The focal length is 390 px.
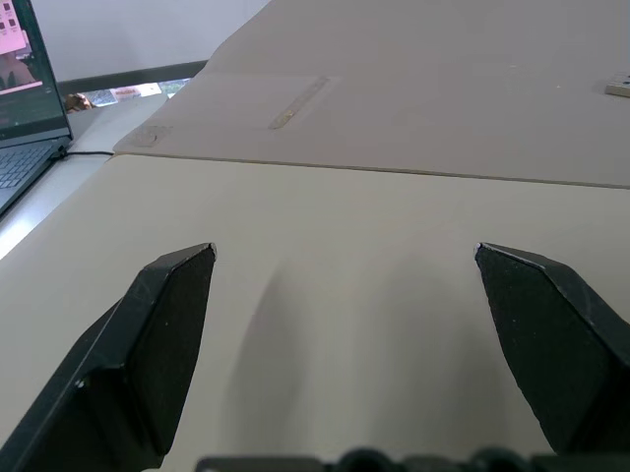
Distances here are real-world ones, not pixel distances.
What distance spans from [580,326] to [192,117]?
0.243 metres

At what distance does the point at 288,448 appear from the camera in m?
0.098

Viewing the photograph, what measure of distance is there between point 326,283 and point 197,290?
54mm

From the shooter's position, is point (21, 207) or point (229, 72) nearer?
point (229, 72)

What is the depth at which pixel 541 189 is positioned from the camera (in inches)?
5.60

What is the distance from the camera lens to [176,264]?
0.078 m

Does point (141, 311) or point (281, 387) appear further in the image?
point (281, 387)

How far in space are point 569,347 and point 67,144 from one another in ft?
2.188

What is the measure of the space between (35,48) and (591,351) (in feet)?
2.222

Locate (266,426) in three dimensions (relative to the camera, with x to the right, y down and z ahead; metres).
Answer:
(-0.013, 0.050, 0.102)

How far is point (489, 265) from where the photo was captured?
0.309 feet

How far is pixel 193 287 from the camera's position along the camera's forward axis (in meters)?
0.084

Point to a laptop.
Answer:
(25,118)

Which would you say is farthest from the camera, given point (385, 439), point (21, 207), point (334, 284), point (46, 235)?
point (21, 207)

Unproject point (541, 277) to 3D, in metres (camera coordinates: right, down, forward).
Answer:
(0.044, 0.008, 0.074)

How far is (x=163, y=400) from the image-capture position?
0.068 metres

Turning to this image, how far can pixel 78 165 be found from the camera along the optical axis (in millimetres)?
528

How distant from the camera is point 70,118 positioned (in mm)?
647
